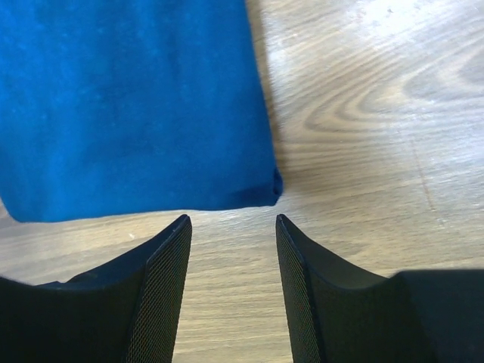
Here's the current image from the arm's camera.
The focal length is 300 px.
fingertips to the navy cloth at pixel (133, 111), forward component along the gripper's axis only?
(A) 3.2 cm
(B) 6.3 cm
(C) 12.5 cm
(B) 6.3 cm
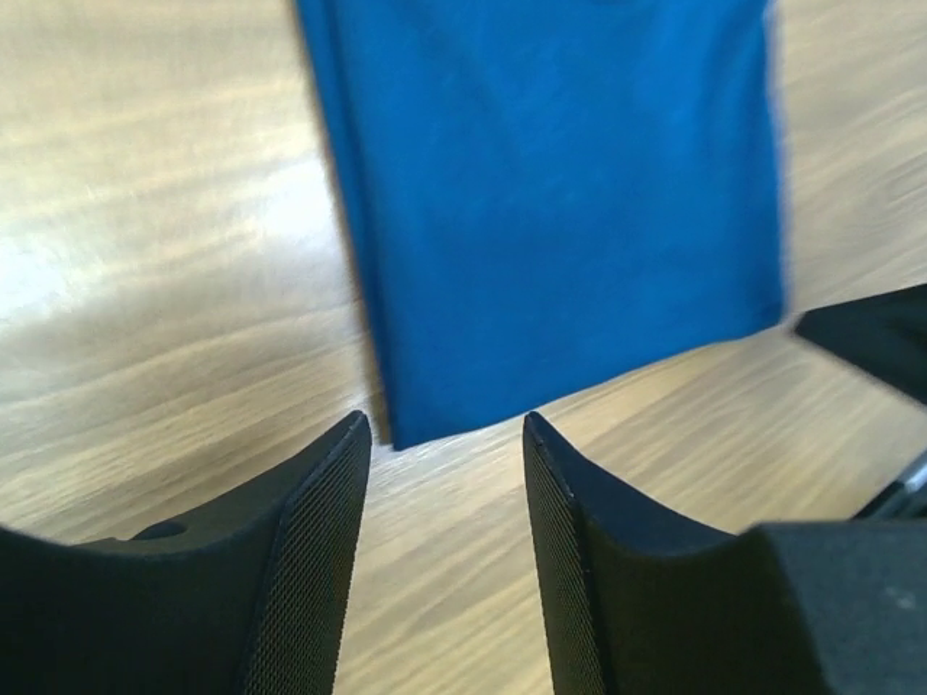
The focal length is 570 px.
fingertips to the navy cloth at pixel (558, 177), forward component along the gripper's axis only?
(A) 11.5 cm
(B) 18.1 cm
(A) 11.5 cm
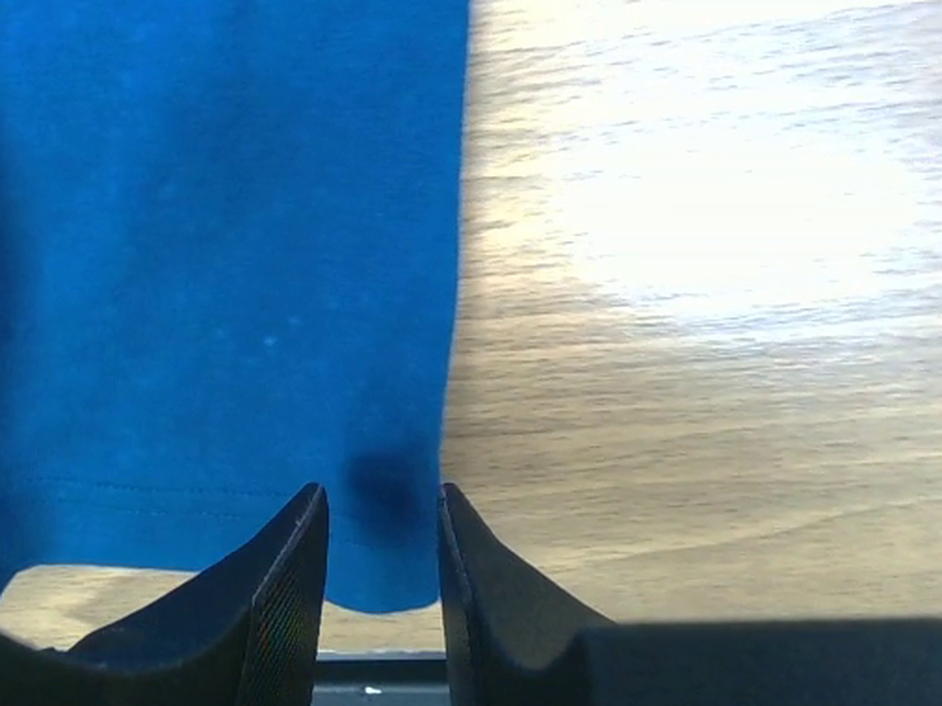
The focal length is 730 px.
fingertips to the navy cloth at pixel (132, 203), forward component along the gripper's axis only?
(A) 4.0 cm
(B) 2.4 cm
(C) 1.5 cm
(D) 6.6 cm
(A) 4.0 cm
